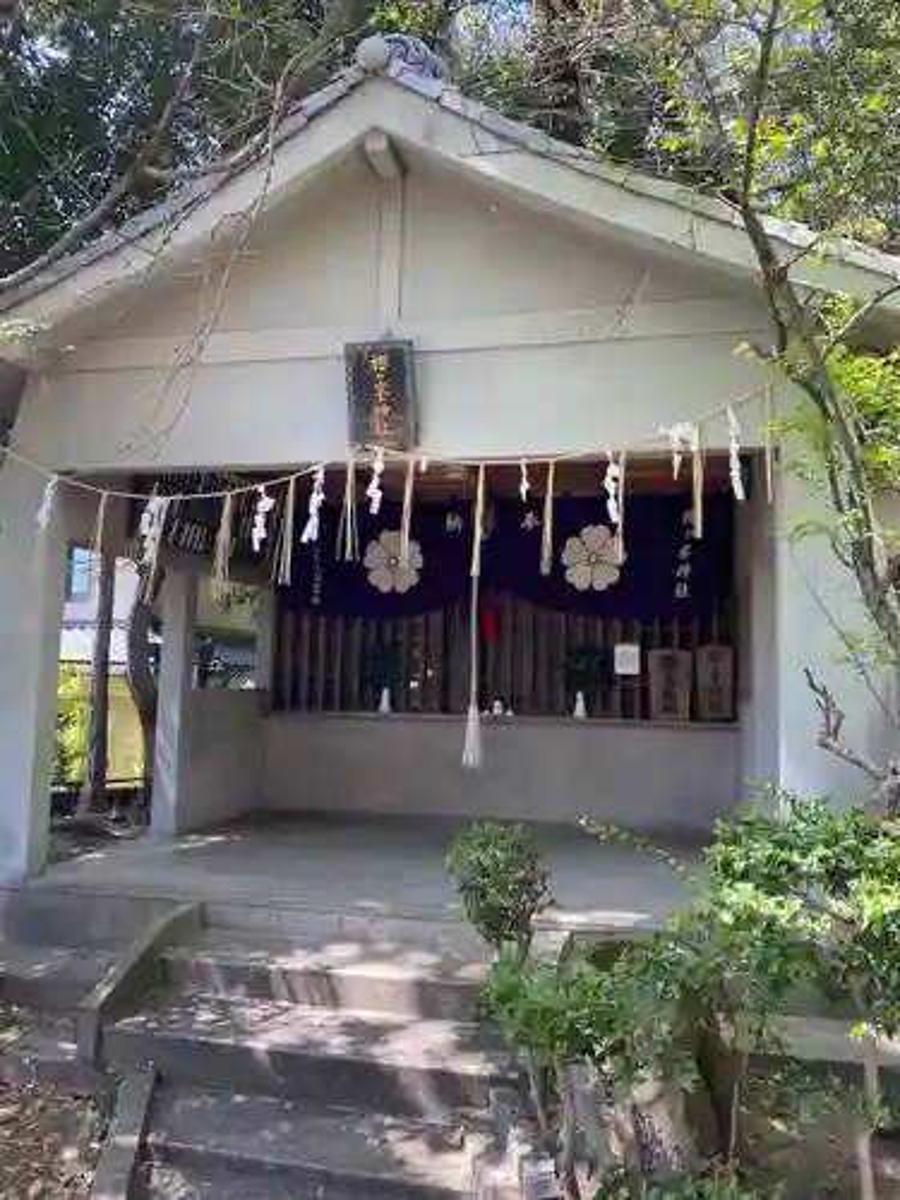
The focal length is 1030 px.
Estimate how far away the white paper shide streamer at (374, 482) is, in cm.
584.4
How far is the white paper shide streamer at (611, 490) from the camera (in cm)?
547.3
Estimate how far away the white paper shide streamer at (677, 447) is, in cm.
541.0
